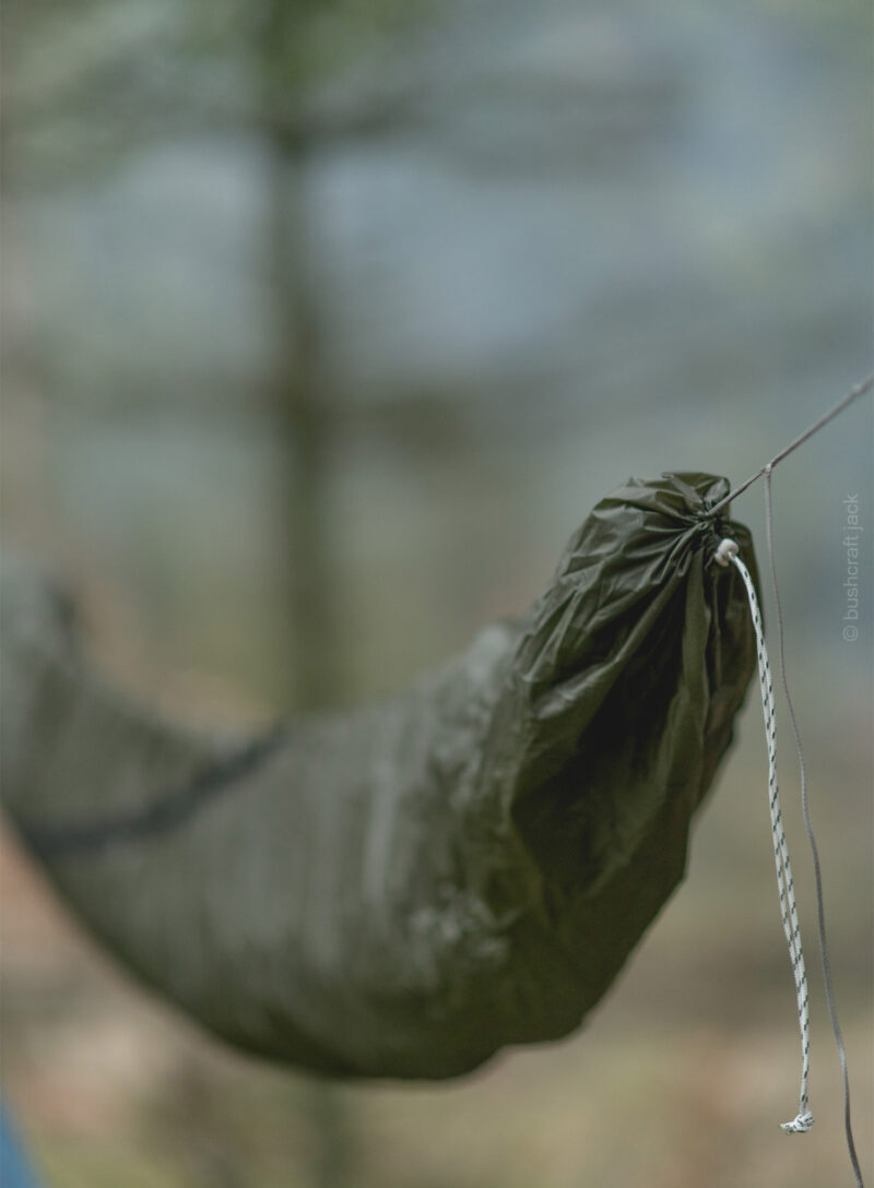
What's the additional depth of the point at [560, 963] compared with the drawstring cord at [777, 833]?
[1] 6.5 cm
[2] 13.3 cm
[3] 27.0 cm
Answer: [2] 13.3 cm
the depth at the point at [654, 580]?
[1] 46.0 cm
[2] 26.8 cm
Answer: [1] 46.0 cm
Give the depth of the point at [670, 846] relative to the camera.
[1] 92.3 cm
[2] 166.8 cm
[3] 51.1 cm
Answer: [3] 51.1 cm
